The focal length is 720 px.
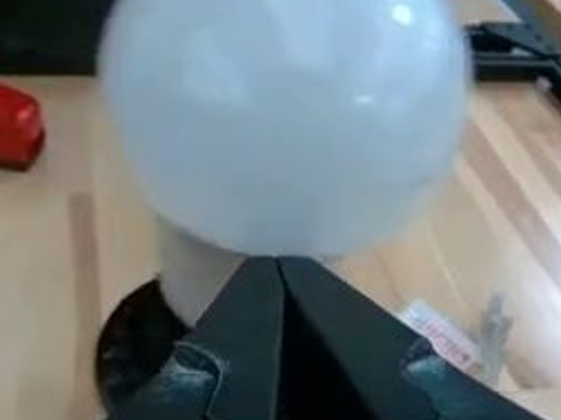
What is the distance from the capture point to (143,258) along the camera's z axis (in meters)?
0.452

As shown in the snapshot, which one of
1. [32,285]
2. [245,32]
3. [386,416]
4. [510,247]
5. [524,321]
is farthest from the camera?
[510,247]

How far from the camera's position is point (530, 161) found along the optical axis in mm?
606

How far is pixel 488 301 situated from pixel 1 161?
33.5cm

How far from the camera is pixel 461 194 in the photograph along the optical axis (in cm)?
55.7

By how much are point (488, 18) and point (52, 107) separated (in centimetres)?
47.0

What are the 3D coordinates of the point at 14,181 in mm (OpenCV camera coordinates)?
(-181, -20, 481)

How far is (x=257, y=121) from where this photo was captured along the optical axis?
0.412 ft

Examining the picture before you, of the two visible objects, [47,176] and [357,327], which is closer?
[357,327]

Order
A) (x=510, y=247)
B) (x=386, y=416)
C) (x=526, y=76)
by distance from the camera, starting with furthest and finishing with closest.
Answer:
(x=526, y=76)
(x=510, y=247)
(x=386, y=416)

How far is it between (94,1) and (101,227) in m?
0.320

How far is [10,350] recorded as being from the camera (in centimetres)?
38.7

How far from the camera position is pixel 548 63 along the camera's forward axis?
0.699 meters

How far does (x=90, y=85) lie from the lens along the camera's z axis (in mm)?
575

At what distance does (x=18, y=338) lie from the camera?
394 millimetres

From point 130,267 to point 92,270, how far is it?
0.90 inches

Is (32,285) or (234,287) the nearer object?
(234,287)

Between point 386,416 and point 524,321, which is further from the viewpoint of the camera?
point 524,321

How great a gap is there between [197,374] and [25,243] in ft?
1.321

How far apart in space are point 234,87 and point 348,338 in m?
0.058

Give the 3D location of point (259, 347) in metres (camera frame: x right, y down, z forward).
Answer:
(-0.002, 0.014, 0.076)

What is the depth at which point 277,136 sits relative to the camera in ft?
0.415

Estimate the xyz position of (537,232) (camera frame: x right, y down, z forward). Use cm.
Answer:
(18.4, 1.5, 54.0)
